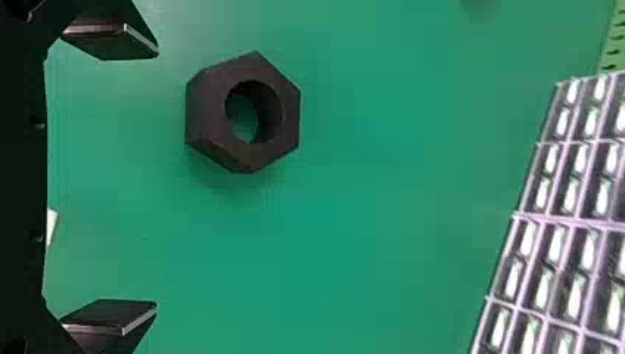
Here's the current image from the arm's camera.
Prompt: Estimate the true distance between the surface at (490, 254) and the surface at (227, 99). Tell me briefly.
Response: Somewhere around 51.4cm.

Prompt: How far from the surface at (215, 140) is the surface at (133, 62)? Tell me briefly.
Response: Roughly 9.4cm.

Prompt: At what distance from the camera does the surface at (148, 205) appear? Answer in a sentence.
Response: Its depth is about 25.5cm.

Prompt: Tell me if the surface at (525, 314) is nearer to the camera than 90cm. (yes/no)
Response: Yes

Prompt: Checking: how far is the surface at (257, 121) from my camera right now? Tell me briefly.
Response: Depth: 30.7cm.

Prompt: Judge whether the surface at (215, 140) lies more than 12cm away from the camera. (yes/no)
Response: Yes

